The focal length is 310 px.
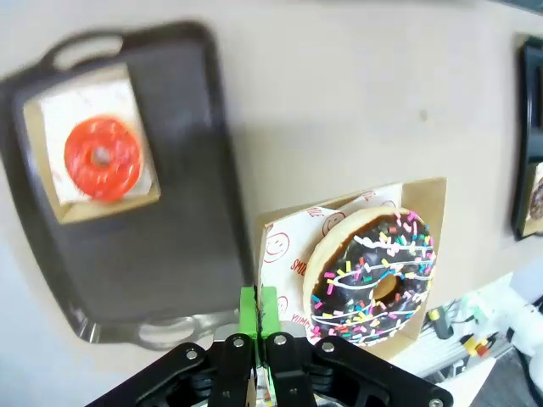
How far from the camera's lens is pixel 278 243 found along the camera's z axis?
14.6 centimetres

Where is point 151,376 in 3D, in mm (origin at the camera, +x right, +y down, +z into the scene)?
(-36, 52, 82)

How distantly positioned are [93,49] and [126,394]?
1.105 feet

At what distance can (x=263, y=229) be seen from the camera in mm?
138

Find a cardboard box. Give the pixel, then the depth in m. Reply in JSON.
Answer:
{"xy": [424, 203], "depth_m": 0.178}

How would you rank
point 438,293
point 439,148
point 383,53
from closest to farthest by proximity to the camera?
point 383,53 → point 439,148 → point 438,293

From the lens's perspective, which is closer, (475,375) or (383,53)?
(383,53)

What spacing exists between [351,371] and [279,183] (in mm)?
295

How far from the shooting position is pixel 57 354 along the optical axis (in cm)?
40.1

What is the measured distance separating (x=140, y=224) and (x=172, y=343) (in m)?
0.19

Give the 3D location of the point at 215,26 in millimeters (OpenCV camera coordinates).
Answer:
(-55, -198, 290)

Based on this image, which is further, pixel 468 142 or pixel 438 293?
pixel 438 293

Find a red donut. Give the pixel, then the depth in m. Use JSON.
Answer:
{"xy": [102, 158], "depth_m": 0.292}

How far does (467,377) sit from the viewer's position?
837 mm

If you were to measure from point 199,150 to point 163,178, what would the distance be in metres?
0.05

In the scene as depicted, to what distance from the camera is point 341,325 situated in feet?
0.54

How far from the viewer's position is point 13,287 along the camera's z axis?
0.35 metres

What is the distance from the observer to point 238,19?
0.956ft

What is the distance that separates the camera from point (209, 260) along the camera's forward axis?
14.99 inches
